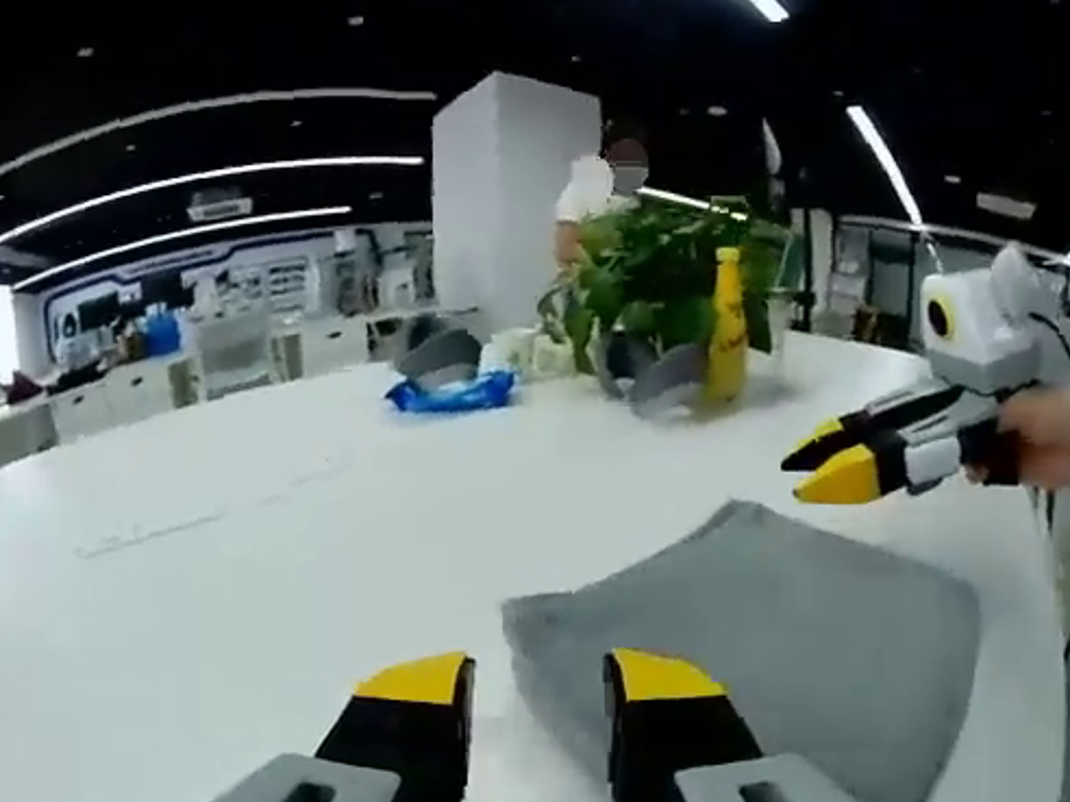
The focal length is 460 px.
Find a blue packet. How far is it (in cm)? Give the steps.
Pixel: (492, 390)
Endpoints: (390, 399), (511, 388)
Span in pixels = √((511 - 390)² + (399 - 388)²) = 121 px
Physical span ≈ 16.9 cm
Distance from the camera = focal length × physical span / span in pixels = 460 × 16.9 / 121 = 64.2 cm
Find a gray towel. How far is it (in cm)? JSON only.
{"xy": [840, 644], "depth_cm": 18.2}
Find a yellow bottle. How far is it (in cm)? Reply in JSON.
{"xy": [725, 383], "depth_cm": 58.8}
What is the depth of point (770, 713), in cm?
14.9
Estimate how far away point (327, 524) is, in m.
0.317
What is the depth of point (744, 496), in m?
0.351
